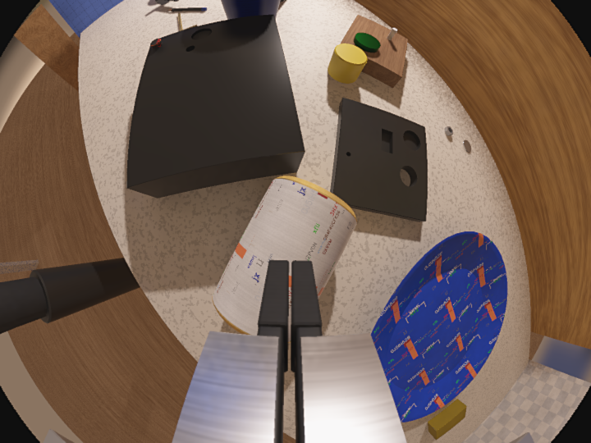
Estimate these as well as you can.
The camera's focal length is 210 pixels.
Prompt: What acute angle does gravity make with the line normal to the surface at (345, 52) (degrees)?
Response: 0 deg

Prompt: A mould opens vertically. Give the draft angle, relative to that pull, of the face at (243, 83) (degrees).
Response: 90 deg

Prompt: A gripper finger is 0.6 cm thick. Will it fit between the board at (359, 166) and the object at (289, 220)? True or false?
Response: True

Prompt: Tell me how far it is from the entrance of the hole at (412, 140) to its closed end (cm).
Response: 0.7 cm

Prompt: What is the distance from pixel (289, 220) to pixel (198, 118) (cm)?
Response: 11.1 cm

